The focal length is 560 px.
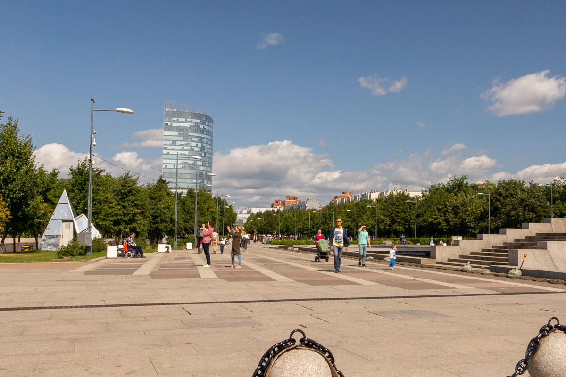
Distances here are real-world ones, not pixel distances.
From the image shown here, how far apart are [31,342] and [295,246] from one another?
49.3 m

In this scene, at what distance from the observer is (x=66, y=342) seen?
25.3ft

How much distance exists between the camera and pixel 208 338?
7.82 meters

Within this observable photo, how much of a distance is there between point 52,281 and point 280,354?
1372 centimetres

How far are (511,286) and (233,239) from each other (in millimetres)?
11547

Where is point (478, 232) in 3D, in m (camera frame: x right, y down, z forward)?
(24.73, 5.57, 68.18)

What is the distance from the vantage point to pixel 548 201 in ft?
211

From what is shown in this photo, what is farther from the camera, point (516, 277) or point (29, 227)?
point (29, 227)

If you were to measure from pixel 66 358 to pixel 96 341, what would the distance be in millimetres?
989

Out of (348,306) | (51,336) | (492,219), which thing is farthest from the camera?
(492,219)

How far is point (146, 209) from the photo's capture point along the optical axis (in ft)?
198

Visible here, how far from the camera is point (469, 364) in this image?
20.1 feet

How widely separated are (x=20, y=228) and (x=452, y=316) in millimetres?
39314

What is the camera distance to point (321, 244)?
28258 millimetres

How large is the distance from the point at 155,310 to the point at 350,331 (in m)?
4.15

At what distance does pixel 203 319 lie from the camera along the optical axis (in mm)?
9579

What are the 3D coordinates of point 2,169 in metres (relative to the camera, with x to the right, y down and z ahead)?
(-17.87, -1.18, 38.61)

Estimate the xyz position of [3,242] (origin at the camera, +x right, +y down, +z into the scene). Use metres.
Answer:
(-24.30, 4.79, 52.65)

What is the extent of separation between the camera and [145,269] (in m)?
22.9

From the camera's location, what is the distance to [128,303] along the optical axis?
1162 centimetres

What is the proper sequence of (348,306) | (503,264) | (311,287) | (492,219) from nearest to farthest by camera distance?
1. (348,306)
2. (311,287)
3. (503,264)
4. (492,219)

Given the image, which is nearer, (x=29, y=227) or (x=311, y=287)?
(x=311, y=287)

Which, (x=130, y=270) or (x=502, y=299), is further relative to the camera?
(x=130, y=270)
